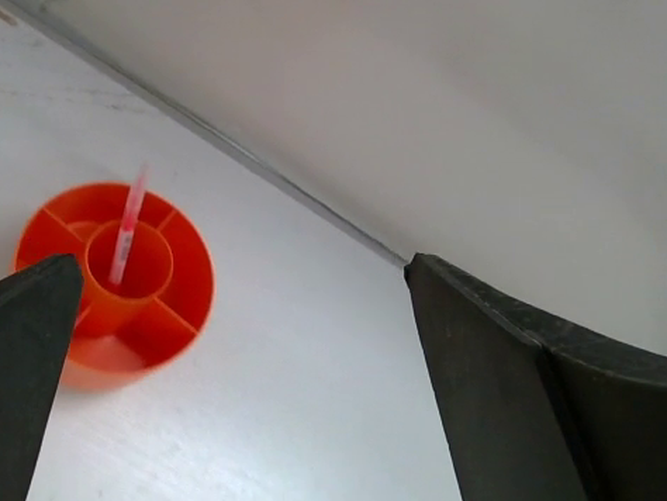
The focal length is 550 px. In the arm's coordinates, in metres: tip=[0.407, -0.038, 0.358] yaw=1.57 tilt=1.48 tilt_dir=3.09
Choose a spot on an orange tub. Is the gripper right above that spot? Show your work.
Orange tub: pixel (135, 355)
Going straight down, the gripper lands at: (33, 451)
Gap right in the picture ≈ 0.060 m
Gap up in the picture ≈ 0.074 m
Picture right, in the arm's axes = (cos(yaw), sin(yaw)) = (cos(1.57), sin(1.57)) = (0.001, 1.000)
Picture up, in the arm's axes = (-sin(yaw), cos(yaw)) = (-1.000, 0.001)
Move = gap right × picture right + gap up × picture up = 0.060 × (0.001, 1.000) + 0.074 × (-1.000, 0.001) = (-0.074, 0.060) m
New position = tip + move = (0.407, -0.038) + (-0.074, 0.060) = (0.333, 0.022) m
Length of the move = √((-0.074)² + 0.060²) = 0.095 m
Lined up (within 0.02 m)? 0.095 ≥ 0.02, so no
